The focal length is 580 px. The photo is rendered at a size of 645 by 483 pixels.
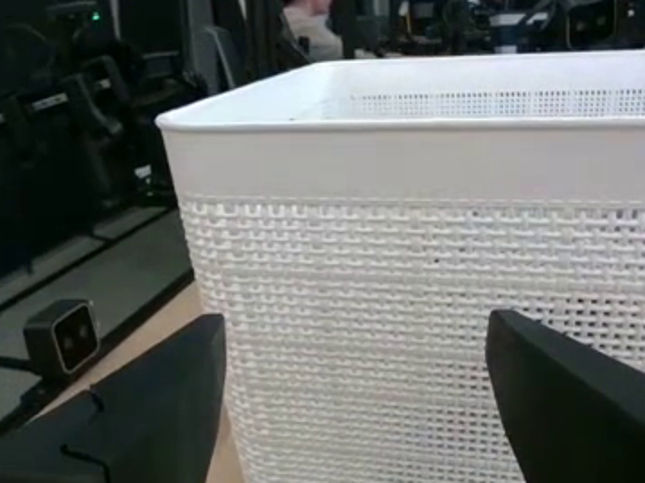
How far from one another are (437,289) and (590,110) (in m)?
0.290

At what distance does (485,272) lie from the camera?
175 mm

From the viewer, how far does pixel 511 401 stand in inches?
3.85

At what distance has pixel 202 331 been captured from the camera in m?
0.095

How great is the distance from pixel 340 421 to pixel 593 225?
107mm

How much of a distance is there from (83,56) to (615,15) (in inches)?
24.07

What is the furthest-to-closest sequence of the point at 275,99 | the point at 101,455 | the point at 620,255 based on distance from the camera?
1. the point at 275,99
2. the point at 620,255
3. the point at 101,455

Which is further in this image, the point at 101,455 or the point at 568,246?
the point at 568,246

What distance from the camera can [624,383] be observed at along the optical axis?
0.251 feet

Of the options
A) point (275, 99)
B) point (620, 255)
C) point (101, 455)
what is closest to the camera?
point (101, 455)

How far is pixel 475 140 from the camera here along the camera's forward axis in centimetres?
16.1

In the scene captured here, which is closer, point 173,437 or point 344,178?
point 173,437

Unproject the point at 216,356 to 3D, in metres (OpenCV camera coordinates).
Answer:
(-0.017, 0.018, 0.093)

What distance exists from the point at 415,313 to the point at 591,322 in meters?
0.052

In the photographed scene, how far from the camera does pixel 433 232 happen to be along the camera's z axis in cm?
17.4

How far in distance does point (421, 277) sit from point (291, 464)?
0.095 m

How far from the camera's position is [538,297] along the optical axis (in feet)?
0.572

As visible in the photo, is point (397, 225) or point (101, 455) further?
point (397, 225)

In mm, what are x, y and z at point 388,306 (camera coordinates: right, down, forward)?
(21, 21, 186)

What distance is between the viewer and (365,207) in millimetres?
175

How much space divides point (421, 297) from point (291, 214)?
0.048 metres

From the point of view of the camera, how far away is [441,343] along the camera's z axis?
18.7cm

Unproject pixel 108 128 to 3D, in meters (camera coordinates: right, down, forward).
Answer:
(-0.271, -0.143, 0.739)
